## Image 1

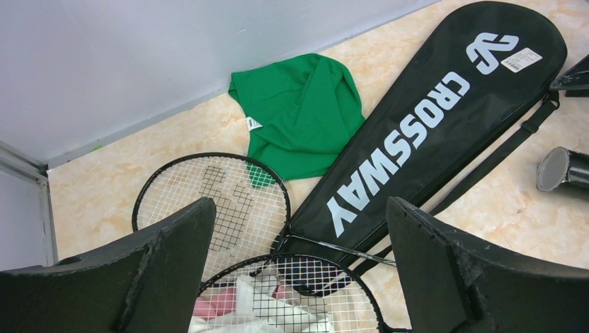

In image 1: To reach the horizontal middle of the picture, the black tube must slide left.
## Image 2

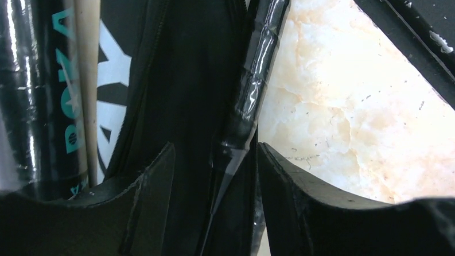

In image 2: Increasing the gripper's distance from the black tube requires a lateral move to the right.
